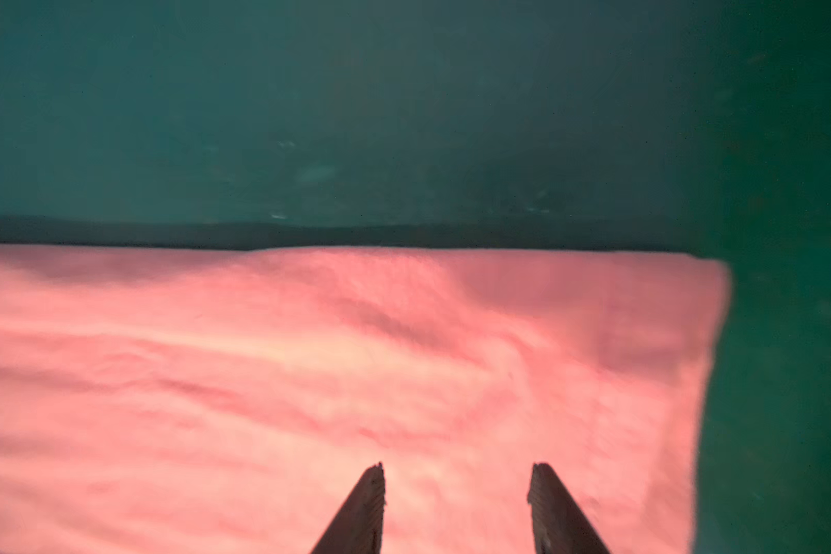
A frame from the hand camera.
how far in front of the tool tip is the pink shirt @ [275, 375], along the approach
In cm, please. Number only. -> 5
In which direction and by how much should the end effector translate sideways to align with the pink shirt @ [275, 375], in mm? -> left by 66
